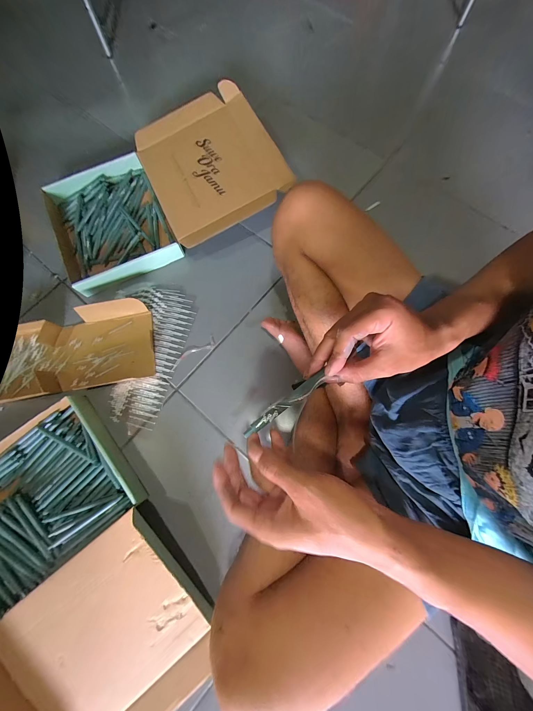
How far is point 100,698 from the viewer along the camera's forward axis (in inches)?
16.35

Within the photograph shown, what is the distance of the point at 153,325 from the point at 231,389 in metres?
0.237

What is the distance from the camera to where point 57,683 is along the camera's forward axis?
1.362ft

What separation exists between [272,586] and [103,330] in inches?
22.70

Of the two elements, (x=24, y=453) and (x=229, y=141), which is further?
(x=229, y=141)

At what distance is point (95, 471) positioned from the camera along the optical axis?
51.0cm

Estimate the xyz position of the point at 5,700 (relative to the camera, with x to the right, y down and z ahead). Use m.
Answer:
(-0.394, 0.521, 0.389)

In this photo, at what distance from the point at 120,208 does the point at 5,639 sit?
846 millimetres

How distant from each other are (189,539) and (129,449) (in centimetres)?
21.0

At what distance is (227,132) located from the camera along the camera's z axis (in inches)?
22.89

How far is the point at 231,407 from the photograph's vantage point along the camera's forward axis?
21.25 inches

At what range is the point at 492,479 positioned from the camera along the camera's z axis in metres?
0.249

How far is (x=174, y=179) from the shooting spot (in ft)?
1.957

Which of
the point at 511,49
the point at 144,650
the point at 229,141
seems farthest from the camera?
the point at 511,49

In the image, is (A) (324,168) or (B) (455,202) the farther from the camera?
(A) (324,168)

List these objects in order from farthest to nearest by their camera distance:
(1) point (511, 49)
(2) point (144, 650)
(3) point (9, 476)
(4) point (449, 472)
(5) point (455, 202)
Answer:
(1) point (511, 49), (5) point (455, 202), (3) point (9, 476), (2) point (144, 650), (4) point (449, 472)

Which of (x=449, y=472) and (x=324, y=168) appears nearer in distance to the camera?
(x=449, y=472)

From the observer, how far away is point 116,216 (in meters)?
0.633

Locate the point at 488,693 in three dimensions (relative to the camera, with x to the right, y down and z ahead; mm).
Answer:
(347, 528, 403)

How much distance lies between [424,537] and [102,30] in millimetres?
1333

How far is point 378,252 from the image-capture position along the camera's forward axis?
1.241 feet

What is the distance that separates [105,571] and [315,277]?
60.8 centimetres

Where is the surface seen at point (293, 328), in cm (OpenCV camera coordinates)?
(5.6, -5.6, 52.9)
